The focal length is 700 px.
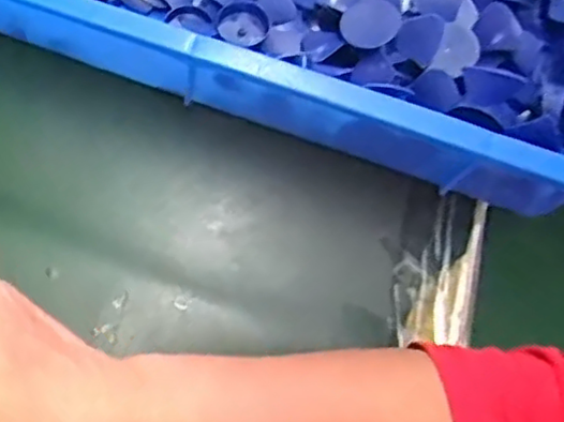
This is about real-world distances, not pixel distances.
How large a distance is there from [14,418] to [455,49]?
282mm

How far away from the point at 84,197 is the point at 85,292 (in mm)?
57

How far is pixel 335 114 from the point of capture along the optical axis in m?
0.364

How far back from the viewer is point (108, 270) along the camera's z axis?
0.384m

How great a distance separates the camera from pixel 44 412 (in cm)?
24.9

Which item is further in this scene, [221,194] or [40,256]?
[221,194]

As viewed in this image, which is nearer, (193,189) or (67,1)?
(67,1)

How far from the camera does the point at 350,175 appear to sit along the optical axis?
0.425 meters

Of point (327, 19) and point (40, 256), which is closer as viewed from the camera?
point (40, 256)

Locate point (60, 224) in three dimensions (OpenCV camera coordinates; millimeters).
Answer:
(-124, 9, 387)

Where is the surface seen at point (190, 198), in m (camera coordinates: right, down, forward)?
(-0.053, -0.007, 0.409)

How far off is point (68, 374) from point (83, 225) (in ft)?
0.462

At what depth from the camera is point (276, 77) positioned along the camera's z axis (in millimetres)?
348

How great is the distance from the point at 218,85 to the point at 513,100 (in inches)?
6.24

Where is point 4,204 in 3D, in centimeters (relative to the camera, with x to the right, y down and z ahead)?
(-15.6, -0.2, 38.0)

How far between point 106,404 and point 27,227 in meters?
0.144

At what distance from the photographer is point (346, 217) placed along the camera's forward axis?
0.419 meters

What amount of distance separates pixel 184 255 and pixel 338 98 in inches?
4.85

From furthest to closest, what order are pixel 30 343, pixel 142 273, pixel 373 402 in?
pixel 142 273 > pixel 373 402 > pixel 30 343

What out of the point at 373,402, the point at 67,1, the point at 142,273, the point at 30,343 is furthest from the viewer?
the point at 142,273

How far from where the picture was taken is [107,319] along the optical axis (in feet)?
1.214

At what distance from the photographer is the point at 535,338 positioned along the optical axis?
1447 mm

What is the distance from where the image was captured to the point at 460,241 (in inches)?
16.60
